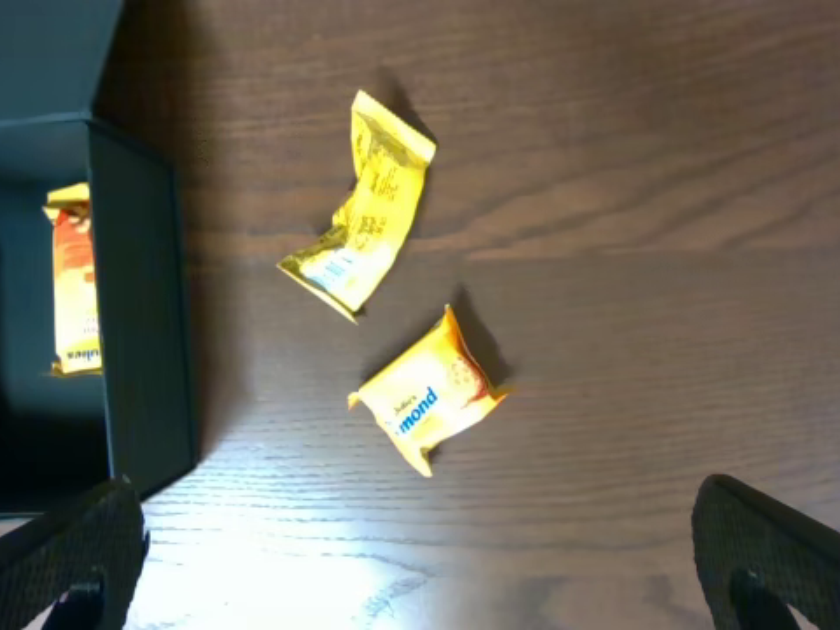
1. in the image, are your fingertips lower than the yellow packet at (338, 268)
Yes
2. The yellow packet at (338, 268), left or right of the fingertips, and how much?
38 mm left
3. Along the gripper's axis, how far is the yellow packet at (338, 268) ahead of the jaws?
About 203 mm
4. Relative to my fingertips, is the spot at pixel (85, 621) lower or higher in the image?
Lower
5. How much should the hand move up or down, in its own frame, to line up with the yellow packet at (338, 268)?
30 mm down
